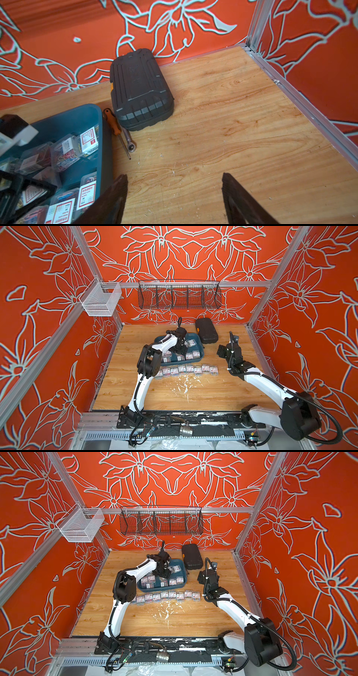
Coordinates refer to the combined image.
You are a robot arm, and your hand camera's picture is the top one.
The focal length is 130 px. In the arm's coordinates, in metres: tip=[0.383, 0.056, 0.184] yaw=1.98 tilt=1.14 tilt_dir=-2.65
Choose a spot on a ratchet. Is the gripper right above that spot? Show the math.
Ratchet: pixel (130, 141)
Going straight down, the gripper lands at: (193, 201)
Offset right in the picture ≈ -0.142 m
Offset up in the picture ≈ 0.111 m
Picture right, in the arm's axes = (cos(yaw), sin(yaw)) = (cos(1.98), sin(1.98)) = (-0.398, 0.917)
Picture up, in the arm's axes = (-sin(yaw), cos(yaw)) = (-0.917, -0.398)
Move = offset right * picture right + offset up * picture up = -0.142 * (-0.398, 0.917) + 0.111 * (-0.917, -0.398) = (-0.045, -0.174) m
Target = tip + move = (0.383, 0.056) + (-0.045, -0.174) = (0.338, -0.118) m
Length of the move = sqrt((-0.045)^2 + (-0.174)^2) = 0.180 m
Lined up (within 0.02 m)? 0.180 >= 0.02, so no
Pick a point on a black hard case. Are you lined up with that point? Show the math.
Black hard case: pixel (139, 90)
Going straight down, the gripper lands at: (193, 201)
Offset right in the picture ≈ -0.106 m
Offset up in the picture ≈ 0.202 m
Picture right, in the arm's axes = (cos(yaw), sin(yaw)) = (cos(1.98), sin(1.98)) = (-0.398, 0.917)
Picture up, in the arm's axes = (-sin(yaw), cos(yaw)) = (-0.917, -0.398)
Move = offset right * picture right + offset up * picture up = -0.106 * (-0.398, 0.917) + 0.202 * (-0.917, -0.398) = (-0.143, -0.178) m
Target = tip + move = (0.383, 0.056) + (-0.143, -0.178) = (0.240, -0.122) m
Length of the move = sqrt((-0.143)^2 + (-0.178)^2) = 0.228 m
Lined up (within 0.02 m)? 0.228 >= 0.02, so no
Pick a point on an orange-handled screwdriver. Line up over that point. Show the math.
Orange-handled screwdriver: pixel (113, 123)
Going straight down, the gripper lands at: (193, 201)
Offset right in the picture ≈ -0.191 m
Offset up in the picture ≈ 0.155 m
Picture right, in the arm's axes = (cos(yaw), sin(yaw)) = (cos(1.98), sin(1.98)) = (-0.398, 0.917)
Picture up, in the arm's axes = (-sin(yaw), cos(yaw)) = (-0.917, -0.398)
Move = offset right * picture right + offset up * picture up = -0.191 * (-0.398, 0.917) + 0.155 * (-0.917, -0.398) = (-0.066, -0.237) m
Target = tip + move = (0.383, 0.056) + (-0.066, -0.237) = (0.317, -0.181) m
Length of the move = sqrt((-0.066)^2 + (-0.237)^2) = 0.246 m
Lined up to begin with (within 0.02 m)? 0.246 >= 0.02, so no
